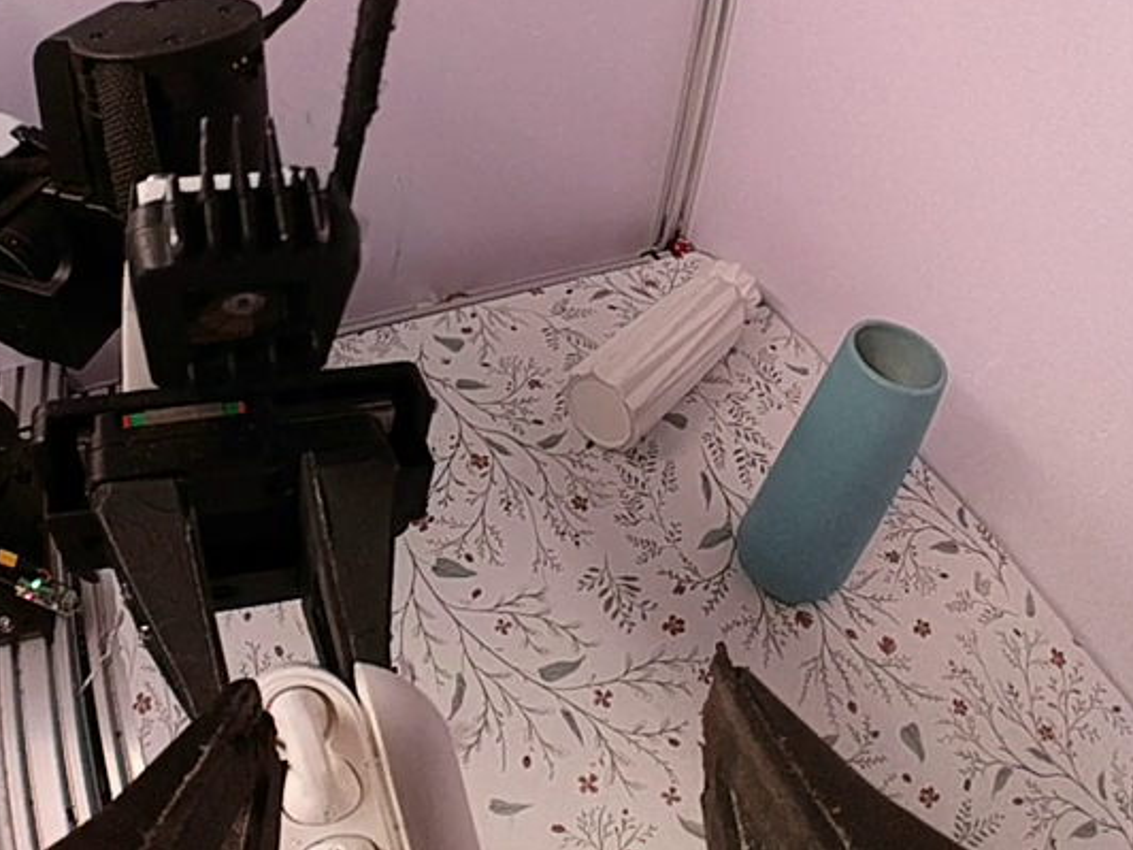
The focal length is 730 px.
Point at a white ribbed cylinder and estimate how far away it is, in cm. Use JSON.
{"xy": [661, 356], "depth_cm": 59.2}
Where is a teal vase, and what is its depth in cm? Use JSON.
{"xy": [840, 463], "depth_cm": 41.2}
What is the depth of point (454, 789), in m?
0.112
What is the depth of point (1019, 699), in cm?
41.5
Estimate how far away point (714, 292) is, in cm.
66.5
